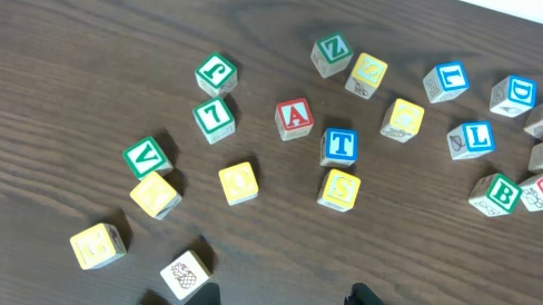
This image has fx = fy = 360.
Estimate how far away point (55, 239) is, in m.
0.331
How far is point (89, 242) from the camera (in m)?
0.304
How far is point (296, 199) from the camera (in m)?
0.358
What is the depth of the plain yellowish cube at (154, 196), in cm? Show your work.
Actual span ≈ 3.0 cm
Endpoints: (143, 208), (168, 183)
Span in pixels = √((168 - 143)² + (208 - 183)²) = 35 px
Depth = focal length × actual span / span in pixels = 360 × 3.0 / 35 = 30.9 cm
